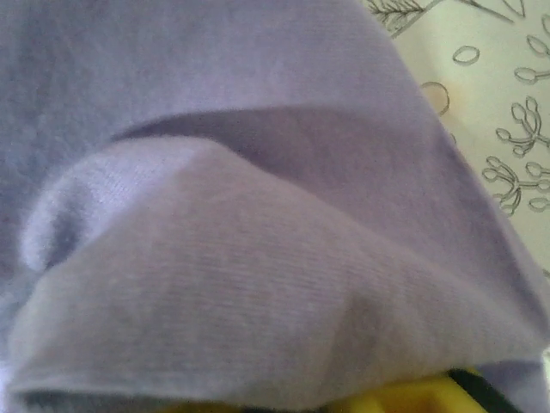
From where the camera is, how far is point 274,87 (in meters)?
0.088

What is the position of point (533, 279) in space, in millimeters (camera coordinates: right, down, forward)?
(68, 19, 88)

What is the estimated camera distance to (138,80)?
0.092 metres

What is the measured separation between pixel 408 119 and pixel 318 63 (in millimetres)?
28

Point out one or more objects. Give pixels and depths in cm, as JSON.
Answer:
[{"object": "t-shirt", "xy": [215, 259], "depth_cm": 6.2}]

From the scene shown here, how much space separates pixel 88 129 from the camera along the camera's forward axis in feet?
0.302

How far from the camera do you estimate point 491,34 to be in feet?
0.279

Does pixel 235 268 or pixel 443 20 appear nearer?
pixel 235 268

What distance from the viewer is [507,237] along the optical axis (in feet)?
0.292

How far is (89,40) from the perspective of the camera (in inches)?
3.62

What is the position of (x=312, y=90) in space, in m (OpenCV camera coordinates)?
(0.009, -0.030, 0.087)

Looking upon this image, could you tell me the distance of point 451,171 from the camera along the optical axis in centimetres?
8.9

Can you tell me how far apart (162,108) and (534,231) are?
105mm

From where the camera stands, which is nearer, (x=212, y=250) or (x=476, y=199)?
(x=212, y=250)

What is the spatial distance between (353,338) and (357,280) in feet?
0.037

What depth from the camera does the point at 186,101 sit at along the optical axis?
89 millimetres

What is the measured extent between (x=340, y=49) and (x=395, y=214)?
0.148 feet
